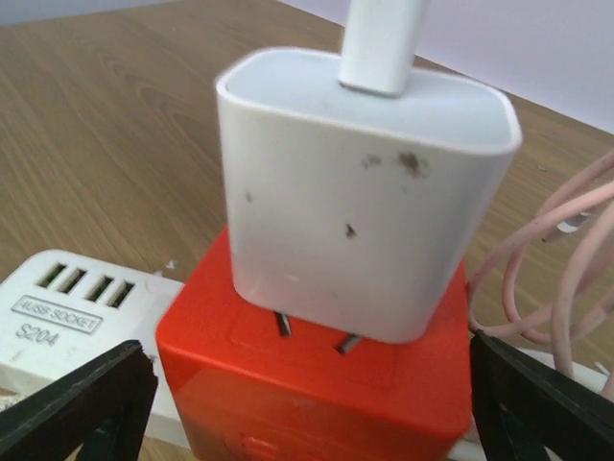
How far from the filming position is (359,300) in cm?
6.7

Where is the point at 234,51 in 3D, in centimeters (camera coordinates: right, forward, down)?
(-8.1, 40.9, -19.8)

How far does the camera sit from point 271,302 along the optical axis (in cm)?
7.5

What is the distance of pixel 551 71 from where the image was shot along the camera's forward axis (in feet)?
1.213

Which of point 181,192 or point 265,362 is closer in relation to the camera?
point 265,362

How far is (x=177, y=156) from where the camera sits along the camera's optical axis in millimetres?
265

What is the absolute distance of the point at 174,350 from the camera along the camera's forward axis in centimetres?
7.0

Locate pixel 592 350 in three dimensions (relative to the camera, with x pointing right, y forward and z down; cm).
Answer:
(13.5, 17.6, 5.6)

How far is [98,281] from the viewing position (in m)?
0.150

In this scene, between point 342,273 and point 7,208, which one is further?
point 7,208

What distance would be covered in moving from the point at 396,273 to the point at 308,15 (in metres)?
0.550

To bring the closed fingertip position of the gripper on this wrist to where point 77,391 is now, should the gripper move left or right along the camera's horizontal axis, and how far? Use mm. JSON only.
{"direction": "left", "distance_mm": 42}

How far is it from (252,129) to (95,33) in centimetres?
48.8

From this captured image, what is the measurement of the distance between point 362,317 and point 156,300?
0.102m

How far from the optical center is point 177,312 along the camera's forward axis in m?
0.075

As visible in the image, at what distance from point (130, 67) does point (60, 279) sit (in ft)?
0.945

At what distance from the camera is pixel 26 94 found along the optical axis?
31.3cm

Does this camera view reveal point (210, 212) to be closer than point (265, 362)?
No

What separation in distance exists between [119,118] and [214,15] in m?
0.277

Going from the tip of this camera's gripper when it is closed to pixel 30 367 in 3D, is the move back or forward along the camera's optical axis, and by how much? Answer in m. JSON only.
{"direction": "forward", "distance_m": 0.027}

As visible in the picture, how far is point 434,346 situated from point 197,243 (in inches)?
6.27

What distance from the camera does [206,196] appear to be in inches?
9.28

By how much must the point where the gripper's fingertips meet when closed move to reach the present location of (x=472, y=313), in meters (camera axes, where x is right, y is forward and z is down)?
(0.081, 0.090, 0.008)

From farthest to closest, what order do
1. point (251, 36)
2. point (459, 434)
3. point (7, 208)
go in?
point (251, 36), point (7, 208), point (459, 434)

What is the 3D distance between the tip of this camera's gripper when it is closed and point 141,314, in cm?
7.7

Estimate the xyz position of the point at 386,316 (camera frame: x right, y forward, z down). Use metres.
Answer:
(0.014, 0.069, 0.015)

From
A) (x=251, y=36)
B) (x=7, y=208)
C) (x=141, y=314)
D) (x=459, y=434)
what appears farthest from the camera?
(x=251, y=36)
